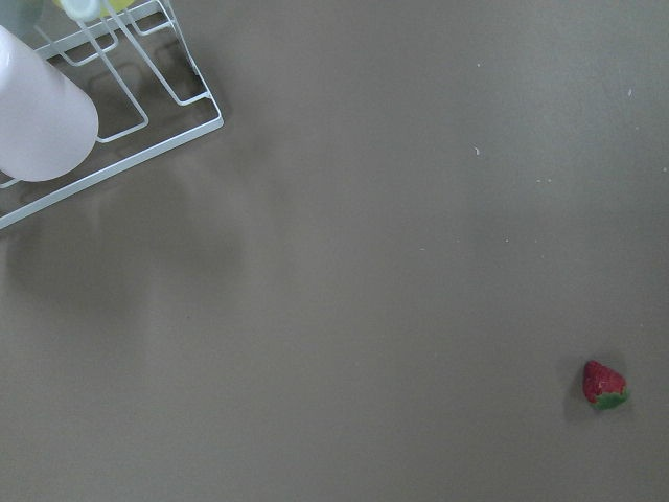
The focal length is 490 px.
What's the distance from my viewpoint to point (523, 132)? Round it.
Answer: 44 cm
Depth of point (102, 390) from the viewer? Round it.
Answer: 37 cm
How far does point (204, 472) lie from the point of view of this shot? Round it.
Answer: 36 cm
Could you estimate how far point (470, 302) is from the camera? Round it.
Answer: 41 cm
